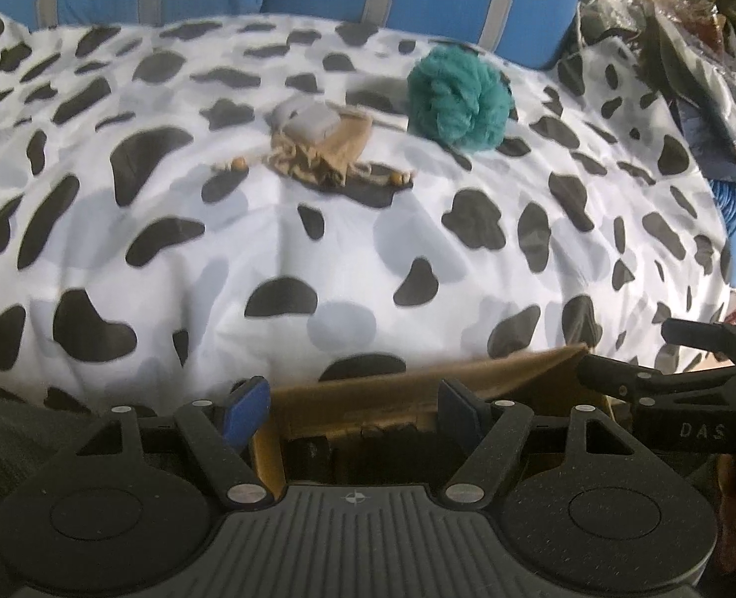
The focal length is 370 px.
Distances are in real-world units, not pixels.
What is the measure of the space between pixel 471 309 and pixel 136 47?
2.026ft

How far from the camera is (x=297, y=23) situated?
46.9 cm

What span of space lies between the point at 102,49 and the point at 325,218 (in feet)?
1.760

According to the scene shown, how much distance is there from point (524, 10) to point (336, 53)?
0.407m

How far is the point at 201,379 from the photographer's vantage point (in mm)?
231

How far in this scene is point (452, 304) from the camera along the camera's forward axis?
0.289m

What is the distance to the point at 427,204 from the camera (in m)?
0.315

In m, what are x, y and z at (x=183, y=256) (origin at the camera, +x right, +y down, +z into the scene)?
(-0.124, -0.029, 0.225)

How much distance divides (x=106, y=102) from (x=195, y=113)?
123 millimetres

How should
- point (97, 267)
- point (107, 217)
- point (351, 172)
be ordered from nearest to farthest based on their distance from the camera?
point (97, 267), point (107, 217), point (351, 172)

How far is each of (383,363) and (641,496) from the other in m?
0.227

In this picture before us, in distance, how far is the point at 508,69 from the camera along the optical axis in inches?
20.09

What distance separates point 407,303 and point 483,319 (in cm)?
6.9

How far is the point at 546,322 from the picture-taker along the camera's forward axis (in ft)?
1.062

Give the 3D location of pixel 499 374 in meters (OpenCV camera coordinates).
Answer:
(0.100, 0.057, 0.263)

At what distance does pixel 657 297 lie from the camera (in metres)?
0.370

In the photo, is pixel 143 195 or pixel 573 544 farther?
pixel 143 195

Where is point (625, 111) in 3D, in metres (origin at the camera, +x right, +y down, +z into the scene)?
(0.490, -0.352, 0.503)

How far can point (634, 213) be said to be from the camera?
0.399m

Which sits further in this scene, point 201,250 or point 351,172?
point 351,172

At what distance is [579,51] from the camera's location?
0.529m

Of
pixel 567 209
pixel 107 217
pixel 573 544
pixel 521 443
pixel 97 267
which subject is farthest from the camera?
pixel 567 209

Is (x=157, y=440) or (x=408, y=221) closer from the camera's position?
(x=157, y=440)
